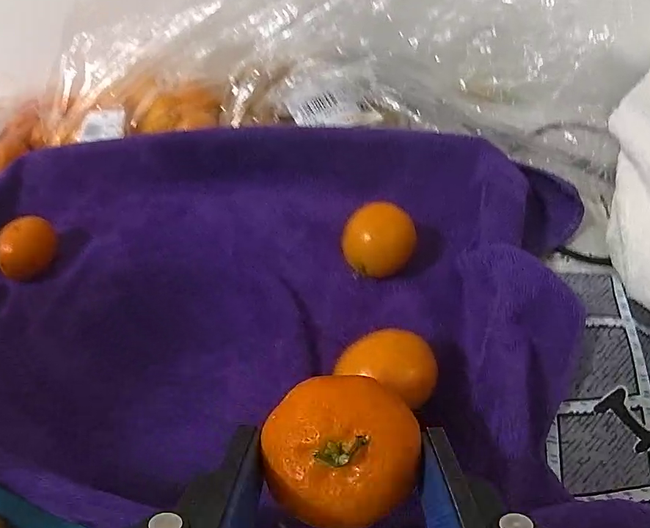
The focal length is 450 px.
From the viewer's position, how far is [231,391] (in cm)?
17.0

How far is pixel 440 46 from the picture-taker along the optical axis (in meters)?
0.275

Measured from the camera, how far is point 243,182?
0.252 meters

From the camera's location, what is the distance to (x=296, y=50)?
0.283 meters

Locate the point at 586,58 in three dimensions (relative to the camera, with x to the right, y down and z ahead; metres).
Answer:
(0.173, -0.147, 0.248)

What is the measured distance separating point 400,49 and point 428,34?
0.023m

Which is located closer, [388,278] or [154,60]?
[388,278]

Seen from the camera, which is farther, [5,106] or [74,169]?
[5,106]

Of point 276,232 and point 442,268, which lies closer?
point 442,268

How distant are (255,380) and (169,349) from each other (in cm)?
4.4

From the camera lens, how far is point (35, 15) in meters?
0.334

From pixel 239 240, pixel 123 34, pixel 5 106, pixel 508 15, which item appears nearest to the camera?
pixel 239 240

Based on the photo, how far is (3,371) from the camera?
18.8 cm

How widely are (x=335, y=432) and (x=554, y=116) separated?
0.872ft

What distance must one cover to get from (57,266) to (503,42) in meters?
0.316

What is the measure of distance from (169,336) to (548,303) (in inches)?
6.13

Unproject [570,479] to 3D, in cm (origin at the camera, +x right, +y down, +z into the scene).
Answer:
(8.8, 7.4, 13.1)

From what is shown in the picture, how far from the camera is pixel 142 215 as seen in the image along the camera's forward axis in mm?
255

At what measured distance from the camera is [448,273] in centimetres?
19.7

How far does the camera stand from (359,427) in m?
0.100

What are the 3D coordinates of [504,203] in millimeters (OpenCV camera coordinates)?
(78, -28, 186)

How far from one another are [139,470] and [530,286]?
15.9 centimetres

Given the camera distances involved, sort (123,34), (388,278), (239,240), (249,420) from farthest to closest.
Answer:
(123,34) > (239,240) > (388,278) > (249,420)
